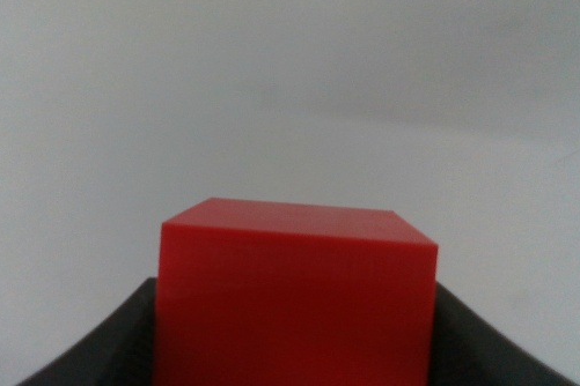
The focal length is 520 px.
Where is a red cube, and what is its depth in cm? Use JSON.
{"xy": [296, 282], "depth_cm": 9.2}
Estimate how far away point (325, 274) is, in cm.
9.2
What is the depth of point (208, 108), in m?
0.222
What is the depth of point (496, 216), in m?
0.215
